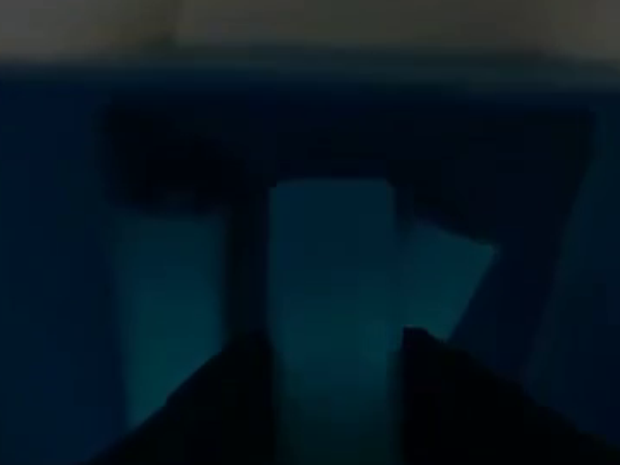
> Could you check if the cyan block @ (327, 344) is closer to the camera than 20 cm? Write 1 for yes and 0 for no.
1
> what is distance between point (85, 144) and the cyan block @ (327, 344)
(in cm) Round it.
7 cm
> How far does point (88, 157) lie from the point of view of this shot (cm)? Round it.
12 cm
